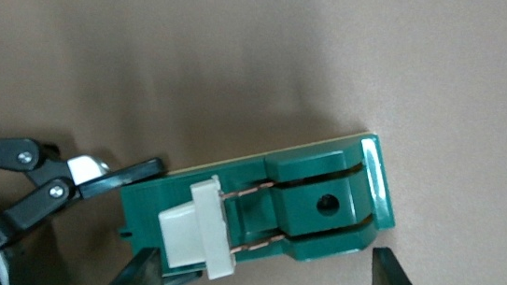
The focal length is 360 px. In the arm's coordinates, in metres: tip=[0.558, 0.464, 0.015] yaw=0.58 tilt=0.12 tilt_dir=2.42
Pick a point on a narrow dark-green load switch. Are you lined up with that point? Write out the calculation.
Narrow dark-green load switch: at (308, 202)
Going straight down, the gripper lands at: (267, 260)
Offset right in the image ≈ 0.019 m
Offset up in the image ≈ 0.031 m
Image right, in the arm's axes = (cos(yaw), sin(yaw)) = (cos(0.58), sin(0.58)) = (0.836, 0.548)
Image up, in the arm's axes = (-sin(yaw), cos(yaw)) = (-0.548, 0.836)
Move = offset right × image right + offset up × image up = 0.019 × (0.836, 0.548) + 0.031 × (-0.548, 0.836) = (-0.001, 0.036) m
Goal = tip + move = (0.558, 0.464) + (-0.001, 0.036) = (0.557, 0.500) m
Length of the move = √((-0.001)² + 0.036²) = 0.036 m
Lined up (within 0.02 m)? 0.036 ≥ 0.02, so no
